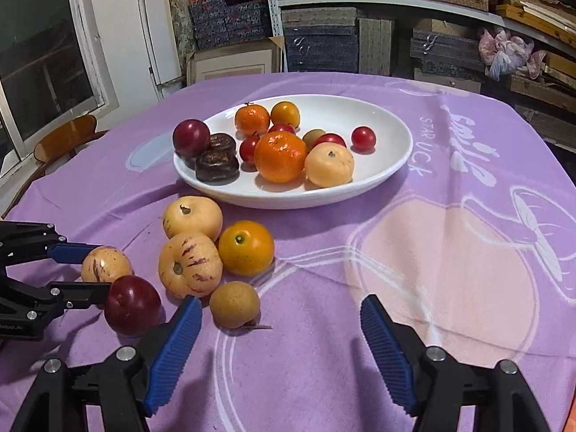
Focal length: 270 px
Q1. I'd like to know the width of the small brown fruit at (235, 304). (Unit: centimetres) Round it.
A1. 3 cm

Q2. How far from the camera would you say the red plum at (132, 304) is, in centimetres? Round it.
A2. 14 cm

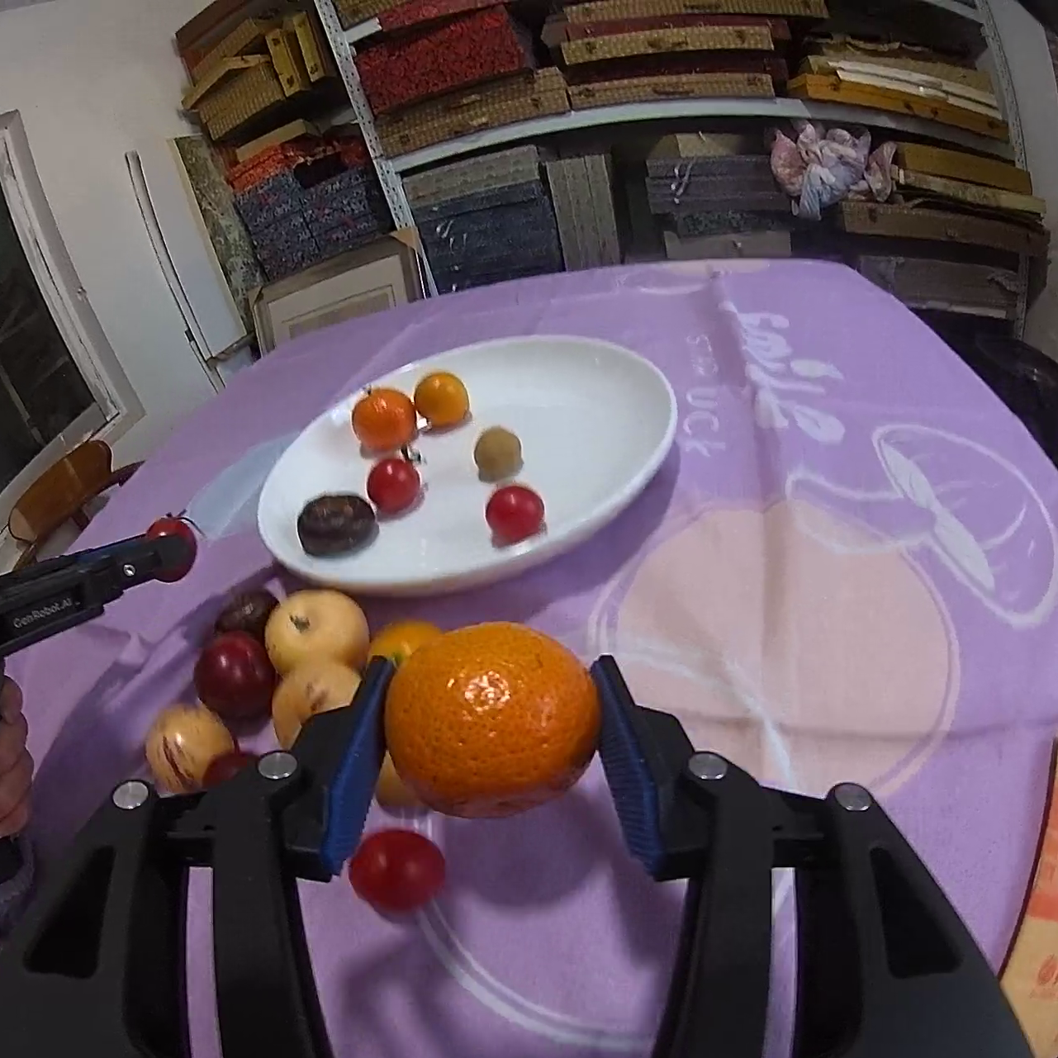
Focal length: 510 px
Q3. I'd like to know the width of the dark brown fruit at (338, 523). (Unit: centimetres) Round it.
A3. 4 cm

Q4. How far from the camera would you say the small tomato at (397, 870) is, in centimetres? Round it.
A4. 12 cm

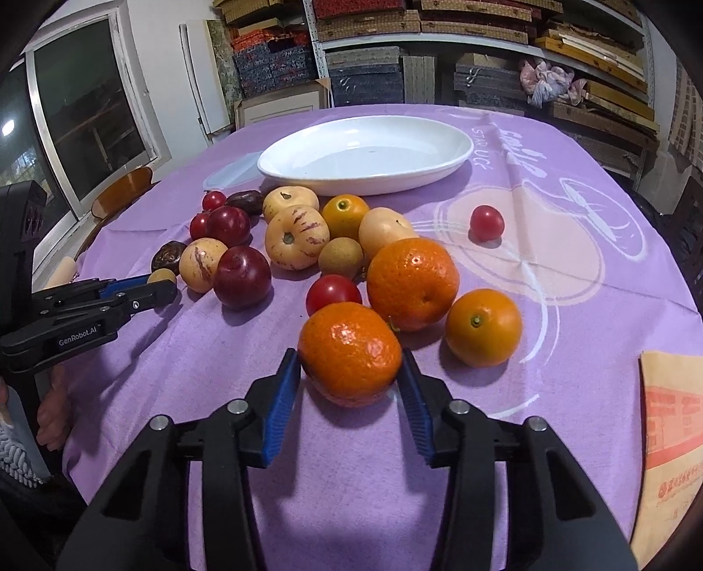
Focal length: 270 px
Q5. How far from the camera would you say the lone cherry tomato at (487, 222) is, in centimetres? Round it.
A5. 17 cm

